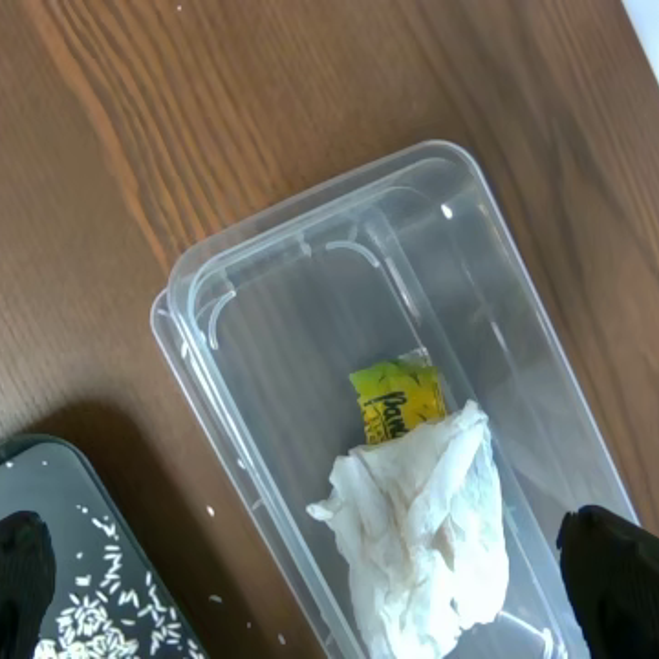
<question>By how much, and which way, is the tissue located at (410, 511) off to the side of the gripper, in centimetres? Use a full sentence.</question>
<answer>The horizontal offset in the image from the tool tip to the tissue located at (410, 511) is 5.6 cm right.</answer>
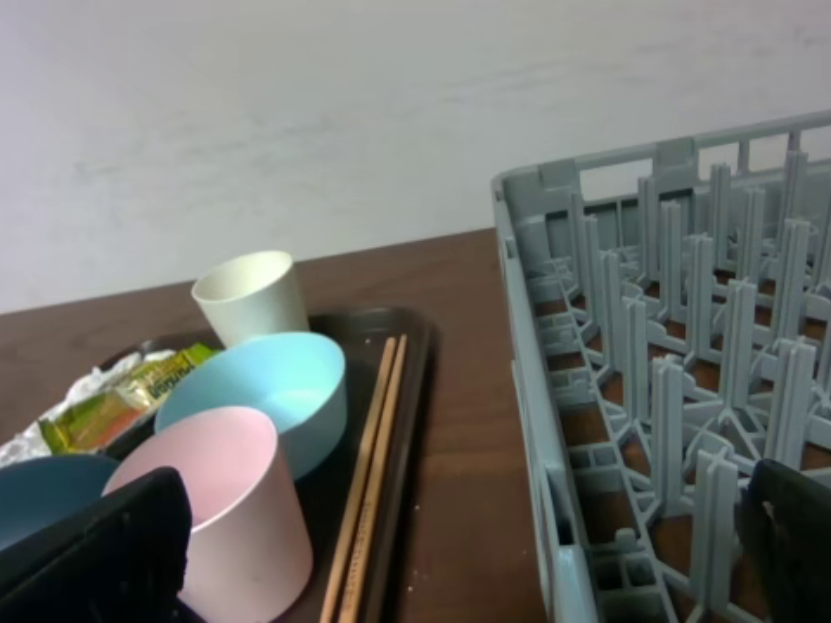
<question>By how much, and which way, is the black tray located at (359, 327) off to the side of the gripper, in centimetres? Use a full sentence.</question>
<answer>The horizontal offset in the image from the tool tip to the black tray located at (359, 327) is 8.4 cm left.</answer>
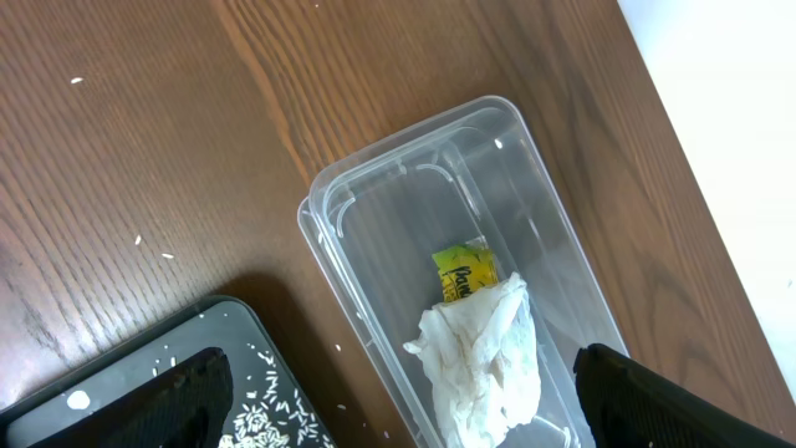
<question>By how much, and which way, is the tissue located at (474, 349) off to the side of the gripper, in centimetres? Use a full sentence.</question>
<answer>The horizontal offset in the image from the tool tip to the tissue located at (474, 349) is 5.5 cm right.</answer>
